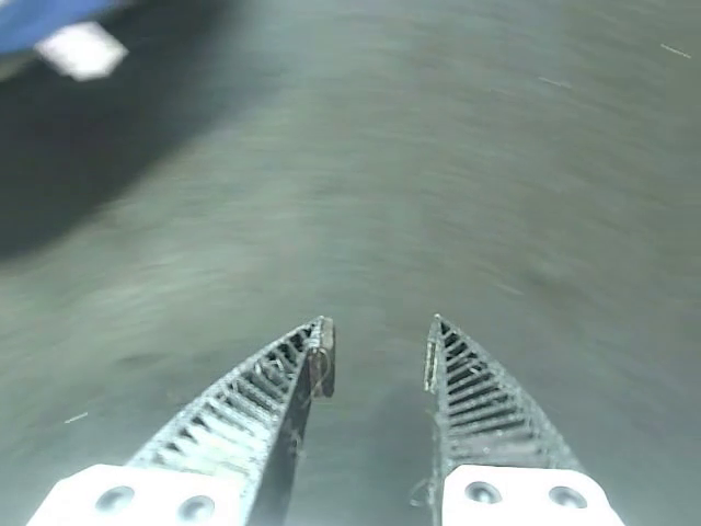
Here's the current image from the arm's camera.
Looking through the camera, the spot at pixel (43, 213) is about 172 mm away.
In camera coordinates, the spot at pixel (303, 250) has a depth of 170 mm.
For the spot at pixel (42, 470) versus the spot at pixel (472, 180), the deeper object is the spot at pixel (472, 180).
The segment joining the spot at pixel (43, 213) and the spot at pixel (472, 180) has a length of 150 mm.
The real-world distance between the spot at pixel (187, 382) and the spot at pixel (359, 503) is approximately 63 mm.
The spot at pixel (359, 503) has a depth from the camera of 146 mm.
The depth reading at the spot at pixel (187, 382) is 155 mm.
